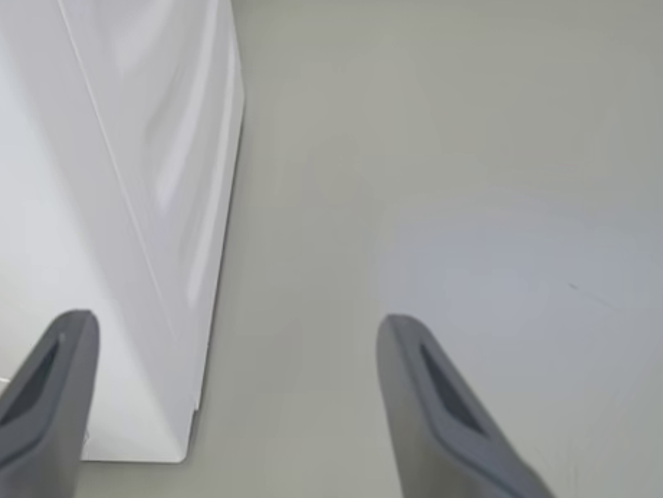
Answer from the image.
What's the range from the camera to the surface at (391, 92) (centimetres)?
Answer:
~68.2 centimetres
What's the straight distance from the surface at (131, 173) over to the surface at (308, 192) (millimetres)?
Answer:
~277 millimetres
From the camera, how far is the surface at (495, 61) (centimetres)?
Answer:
~70.6 centimetres
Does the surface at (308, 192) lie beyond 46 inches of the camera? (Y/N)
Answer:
N
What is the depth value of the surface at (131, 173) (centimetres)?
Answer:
~33.2 centimetres
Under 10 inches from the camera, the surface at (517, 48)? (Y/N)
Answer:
N
